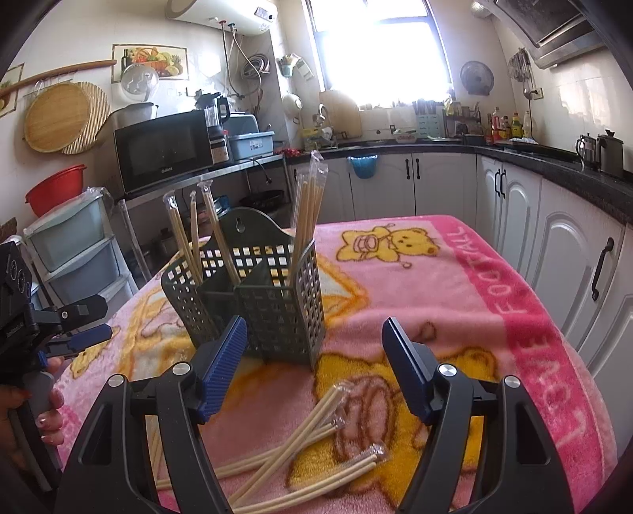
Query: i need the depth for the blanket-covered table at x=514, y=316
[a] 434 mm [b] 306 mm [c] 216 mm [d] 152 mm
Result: c
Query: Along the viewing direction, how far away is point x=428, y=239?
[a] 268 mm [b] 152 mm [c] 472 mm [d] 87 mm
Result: c
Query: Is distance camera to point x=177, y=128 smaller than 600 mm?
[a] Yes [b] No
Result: b
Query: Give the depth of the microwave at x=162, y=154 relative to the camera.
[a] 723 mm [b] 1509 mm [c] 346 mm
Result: a
